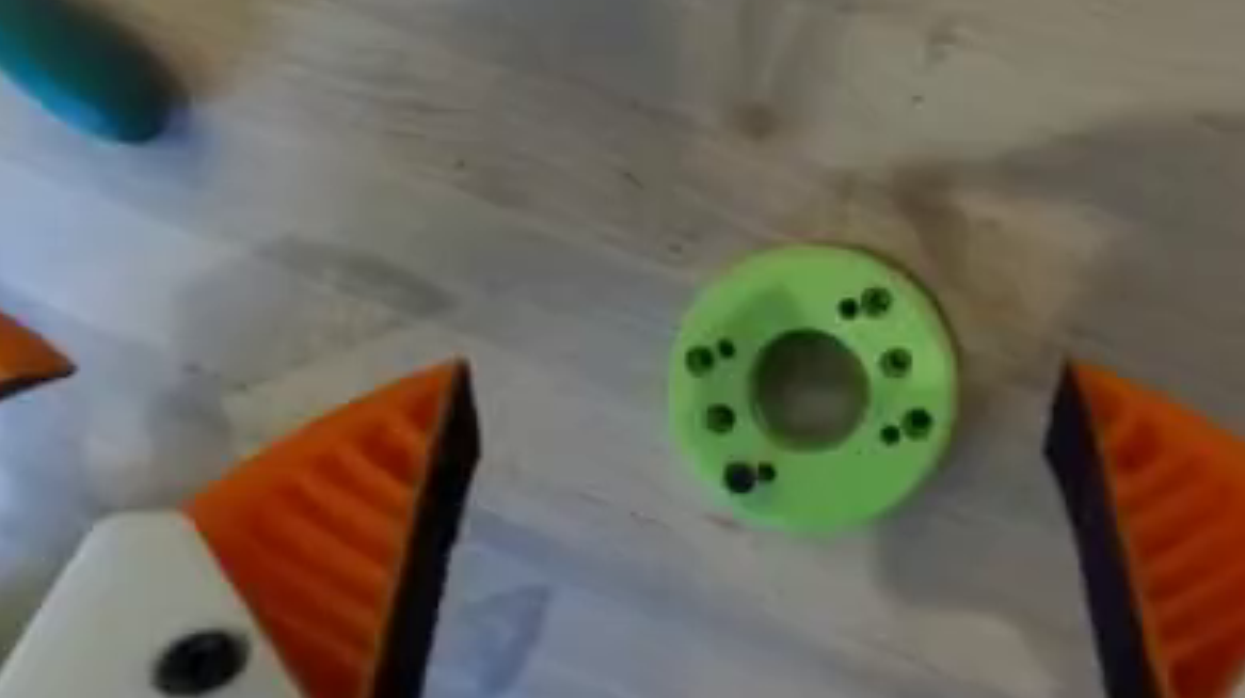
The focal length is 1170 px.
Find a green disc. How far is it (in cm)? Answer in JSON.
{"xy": [814, 376], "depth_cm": 36.9}
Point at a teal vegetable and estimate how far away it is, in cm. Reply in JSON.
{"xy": [68, 56], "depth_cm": 38.6}
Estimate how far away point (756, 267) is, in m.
0.354
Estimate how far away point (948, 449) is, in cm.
36.6
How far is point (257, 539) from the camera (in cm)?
16.9
